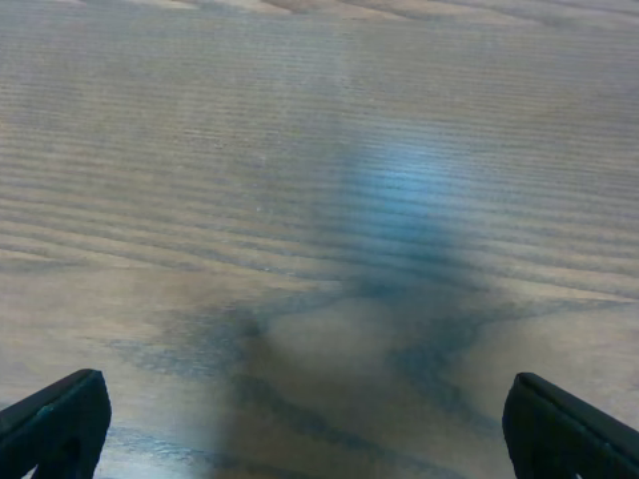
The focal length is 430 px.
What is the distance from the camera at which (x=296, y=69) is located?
253 mm

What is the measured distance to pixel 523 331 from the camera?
190mm

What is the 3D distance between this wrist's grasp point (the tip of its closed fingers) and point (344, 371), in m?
0.089

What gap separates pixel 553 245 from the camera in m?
0.209

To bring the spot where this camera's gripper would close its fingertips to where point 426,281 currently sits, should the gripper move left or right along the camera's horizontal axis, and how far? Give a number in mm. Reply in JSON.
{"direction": "right", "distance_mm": 53}

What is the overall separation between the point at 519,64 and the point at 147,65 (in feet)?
0.727

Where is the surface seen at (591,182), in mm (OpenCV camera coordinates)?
(139, -29, 225)

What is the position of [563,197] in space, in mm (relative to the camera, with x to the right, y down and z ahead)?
(122, -21, 221)

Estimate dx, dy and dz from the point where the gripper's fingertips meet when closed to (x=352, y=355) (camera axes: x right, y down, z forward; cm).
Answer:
(1.8, 1.5, 8.8)

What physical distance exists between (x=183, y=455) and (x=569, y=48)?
30.4cm

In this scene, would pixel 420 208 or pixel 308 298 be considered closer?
pixel 308 298

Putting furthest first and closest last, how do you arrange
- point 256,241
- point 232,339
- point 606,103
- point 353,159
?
point 606,103 → point 353,159 → point 256,241 → point 232,339

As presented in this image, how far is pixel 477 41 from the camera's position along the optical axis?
0.268m

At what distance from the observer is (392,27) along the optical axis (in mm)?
272

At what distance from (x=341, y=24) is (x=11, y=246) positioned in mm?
224

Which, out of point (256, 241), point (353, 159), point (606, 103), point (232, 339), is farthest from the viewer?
point (606, 103)

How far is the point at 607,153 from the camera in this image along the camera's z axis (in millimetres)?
233

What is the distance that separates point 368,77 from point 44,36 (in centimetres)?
20.2

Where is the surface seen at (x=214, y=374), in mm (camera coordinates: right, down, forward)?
(-44, 56, 178)

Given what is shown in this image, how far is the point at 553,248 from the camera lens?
0.208 m

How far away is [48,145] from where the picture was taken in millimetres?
226

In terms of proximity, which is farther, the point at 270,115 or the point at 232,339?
the point at 270,115

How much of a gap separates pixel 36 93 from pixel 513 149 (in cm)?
26.8

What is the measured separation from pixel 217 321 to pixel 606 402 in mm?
164

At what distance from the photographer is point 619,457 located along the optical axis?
0.063 metres

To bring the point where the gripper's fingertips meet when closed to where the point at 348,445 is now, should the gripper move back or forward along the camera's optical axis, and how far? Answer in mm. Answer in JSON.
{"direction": "forward", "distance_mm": 73}
